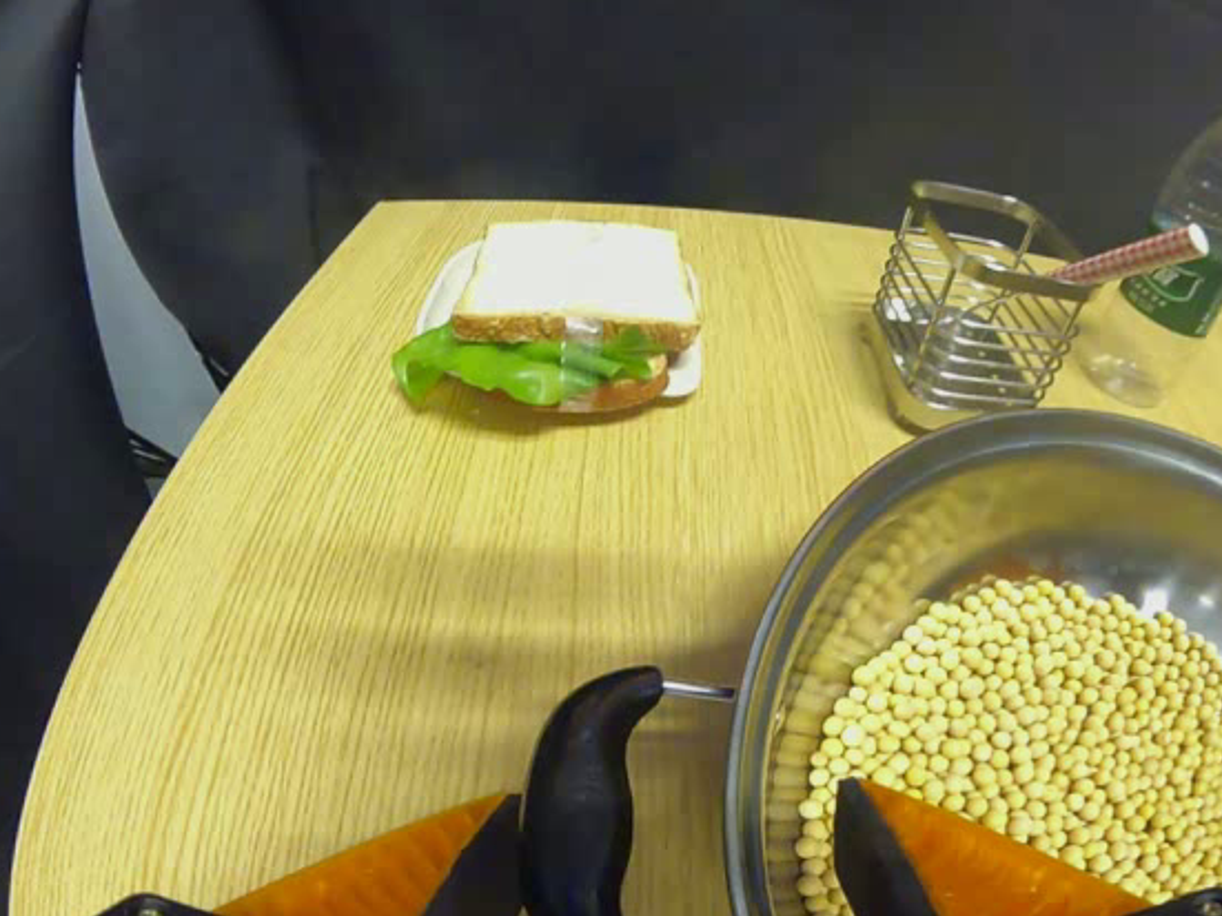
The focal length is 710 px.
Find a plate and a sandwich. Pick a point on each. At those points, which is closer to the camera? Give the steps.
Plate: pixel (688, 384), depth ≈ 30.2 cm
Sandwich: pixel (571, 329), depth ≈ 26.5 cm
Comparison: 26.5 < 30.2
Closer: sandwich
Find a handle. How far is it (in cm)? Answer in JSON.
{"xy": [579, 795], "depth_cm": 12.9}
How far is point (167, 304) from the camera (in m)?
0.492
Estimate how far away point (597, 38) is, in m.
0.428
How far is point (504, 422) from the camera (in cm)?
28.6
